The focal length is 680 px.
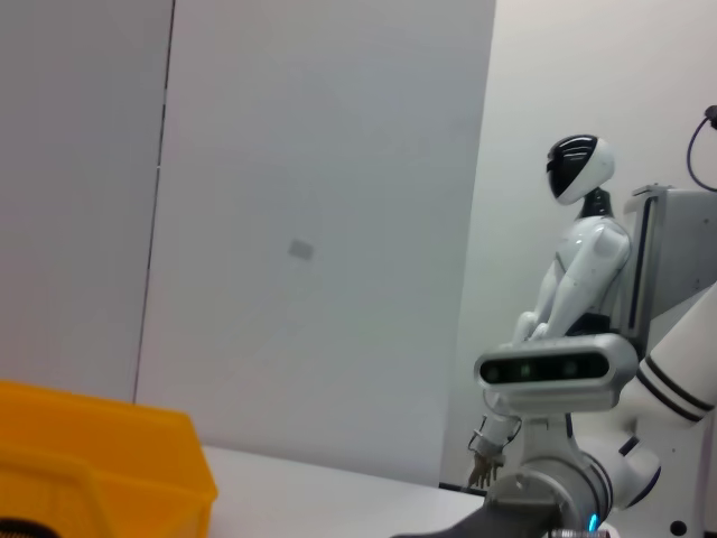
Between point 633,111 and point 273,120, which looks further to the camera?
point 633,111

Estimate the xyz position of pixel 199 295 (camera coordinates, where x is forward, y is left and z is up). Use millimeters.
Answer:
(871, 193, -30)

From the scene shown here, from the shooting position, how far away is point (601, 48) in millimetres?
2715

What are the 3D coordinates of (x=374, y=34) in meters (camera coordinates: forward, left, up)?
(0.830, -0.029, 0.288)

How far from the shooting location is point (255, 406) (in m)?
0.863

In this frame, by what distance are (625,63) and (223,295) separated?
2.375 metres

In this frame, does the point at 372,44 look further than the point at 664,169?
No

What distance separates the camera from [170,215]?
0.874m

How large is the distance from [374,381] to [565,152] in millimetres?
1432

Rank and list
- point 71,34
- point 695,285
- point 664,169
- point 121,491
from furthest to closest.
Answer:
point 664,169
point 695,285
point 71,34
point 121,491

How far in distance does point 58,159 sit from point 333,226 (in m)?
0.335

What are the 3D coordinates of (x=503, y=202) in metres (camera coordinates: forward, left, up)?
(2.715, -0.606, 0.278)

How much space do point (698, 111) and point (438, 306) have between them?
7.636 ft

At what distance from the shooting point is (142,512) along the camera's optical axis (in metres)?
0.561

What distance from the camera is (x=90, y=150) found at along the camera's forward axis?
0.821 meters

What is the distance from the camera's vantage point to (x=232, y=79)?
0.859m

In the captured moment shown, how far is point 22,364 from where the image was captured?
2.847 ft

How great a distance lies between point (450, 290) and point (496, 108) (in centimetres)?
210.3

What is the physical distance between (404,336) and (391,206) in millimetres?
160

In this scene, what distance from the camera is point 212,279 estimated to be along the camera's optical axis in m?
0.868

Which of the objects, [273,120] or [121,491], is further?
[273,120]

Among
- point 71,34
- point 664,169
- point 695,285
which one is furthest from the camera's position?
point 664,169

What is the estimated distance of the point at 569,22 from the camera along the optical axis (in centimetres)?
272.7
